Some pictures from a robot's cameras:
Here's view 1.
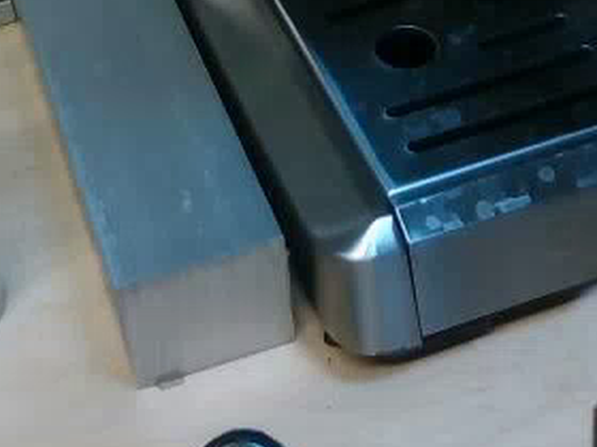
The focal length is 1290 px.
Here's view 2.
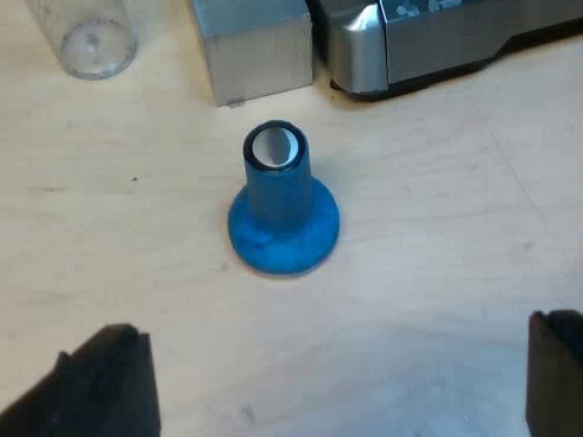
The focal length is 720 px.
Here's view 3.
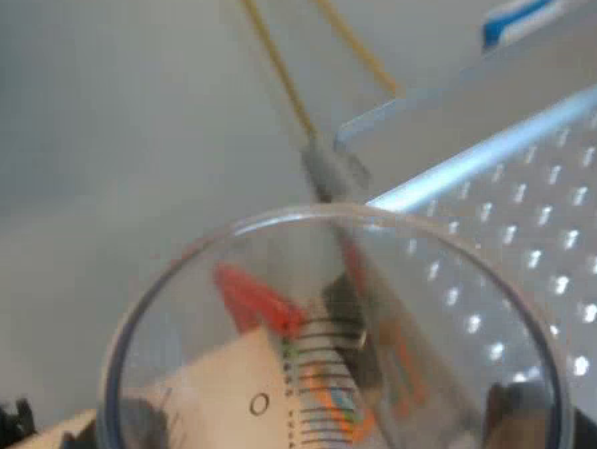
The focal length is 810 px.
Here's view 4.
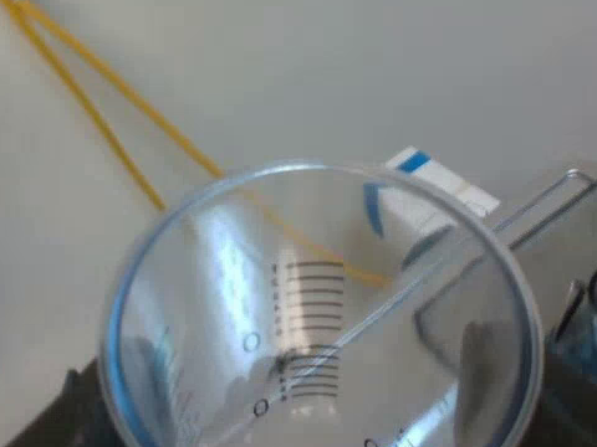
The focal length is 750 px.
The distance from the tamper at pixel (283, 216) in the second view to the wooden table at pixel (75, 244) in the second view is 0.104 m.
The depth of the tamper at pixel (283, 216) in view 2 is 0.295 m.
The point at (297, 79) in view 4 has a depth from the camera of 1.058 m.
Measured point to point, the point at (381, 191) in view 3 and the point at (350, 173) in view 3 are 0.026 m apart.
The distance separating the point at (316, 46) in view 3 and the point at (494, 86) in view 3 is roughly 0.767 m.
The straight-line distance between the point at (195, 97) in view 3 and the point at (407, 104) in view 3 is 0.768 m.
